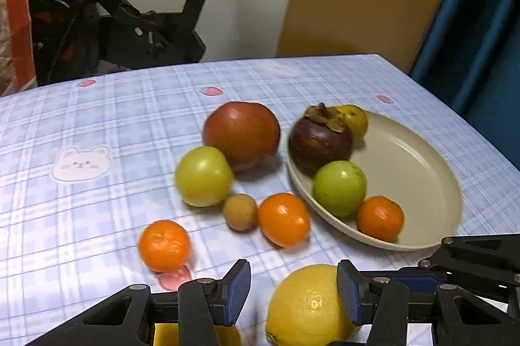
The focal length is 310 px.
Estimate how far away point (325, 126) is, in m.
0.263
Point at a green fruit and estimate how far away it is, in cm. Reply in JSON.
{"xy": [339, 182], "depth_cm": 23.7}
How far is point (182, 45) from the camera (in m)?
0.921
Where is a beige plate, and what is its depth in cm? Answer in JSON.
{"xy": [403, 170], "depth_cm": 33.4}
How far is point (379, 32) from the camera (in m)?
0.611
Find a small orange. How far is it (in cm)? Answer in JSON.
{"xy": [164, 246], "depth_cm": 18.2}
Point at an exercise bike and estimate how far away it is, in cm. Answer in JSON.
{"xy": [72, 36], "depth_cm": 79.7}
